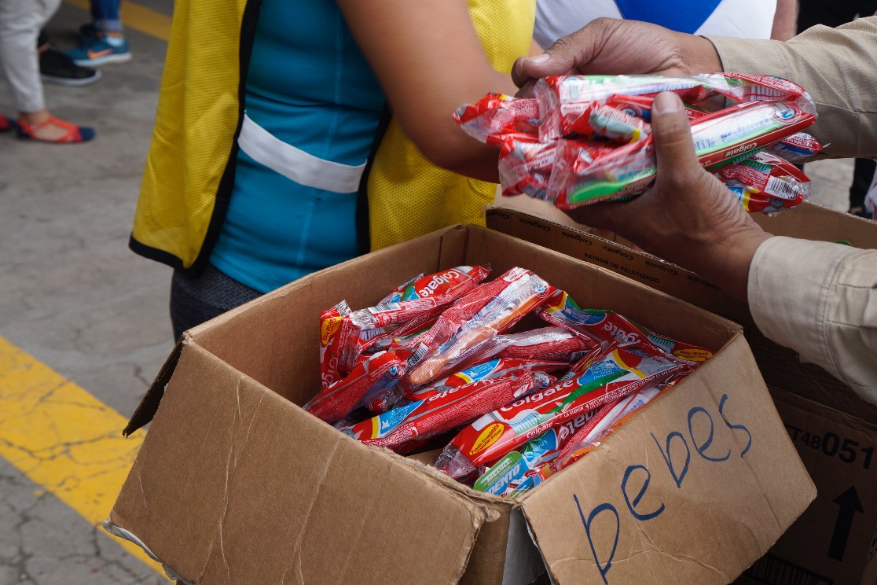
Measure how much further back the red sandal at [53, 120] is relative to the khaki shirt cuff at [796, 293]. Answer in a sentence. The gap is 2.096m.
Give me the range from the camera to point [626, 113]. Answer in a sentence. It's roughly 1.074m from the lens.
When you look at this picture and think about how far things are from the camera, which would you say is nearer, point [201, 205] or the open cardboard box at [413, 513]? Answer in a sentence. It's the open cardboard box at [413, 513].
If I'm looking through this camera, how far away is point [436, 36]? Answer in a sentence. That's 1.122m.
Point [291, 9] — depth? Tell me briefly. Depth: 1.173m.
how far the red sandal at [53, 120] from the open cardboard box at [413, 513]
Tell me briefly. Approximately 2.436m.
